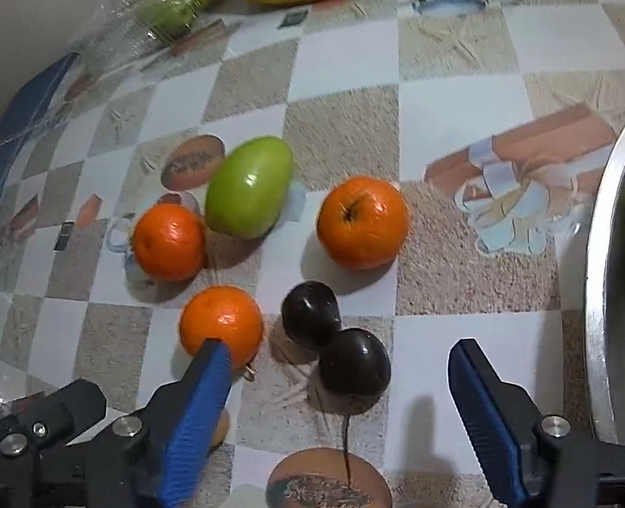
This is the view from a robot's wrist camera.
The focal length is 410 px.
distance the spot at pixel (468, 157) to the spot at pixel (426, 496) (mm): 144
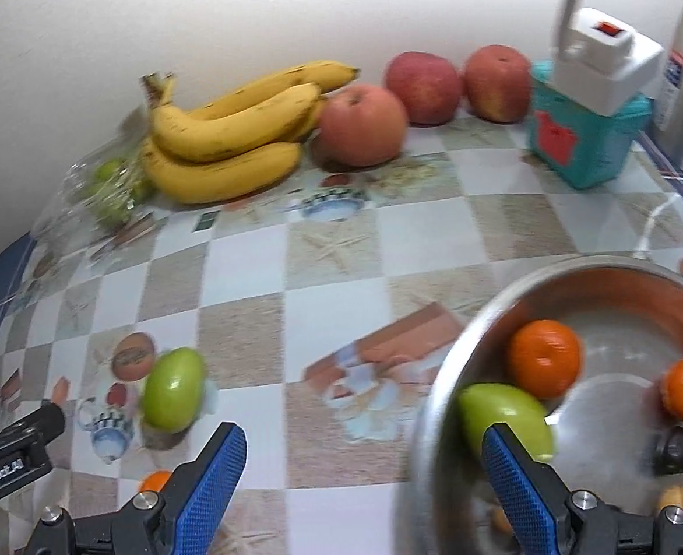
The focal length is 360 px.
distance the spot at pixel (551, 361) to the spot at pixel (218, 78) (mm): 416
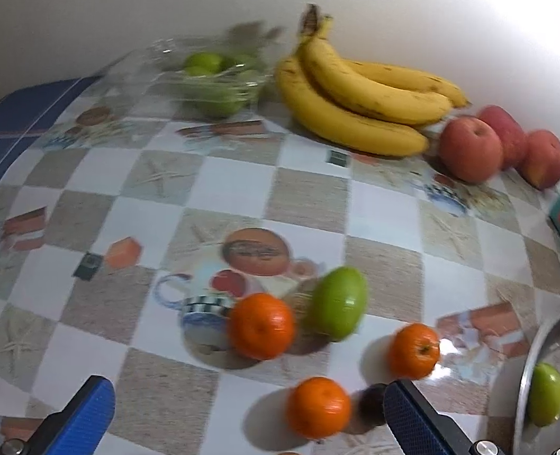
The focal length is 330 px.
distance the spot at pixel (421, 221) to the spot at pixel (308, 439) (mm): 202
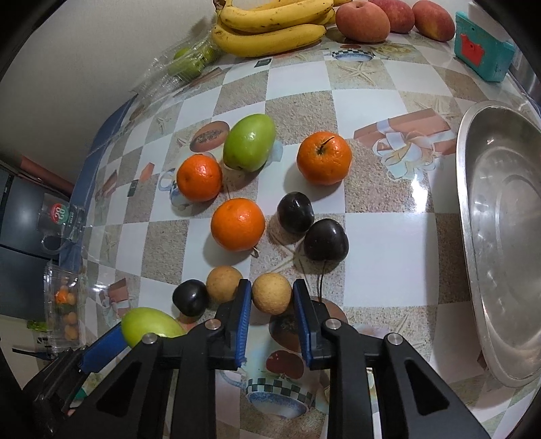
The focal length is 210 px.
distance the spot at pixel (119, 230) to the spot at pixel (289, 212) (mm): 241
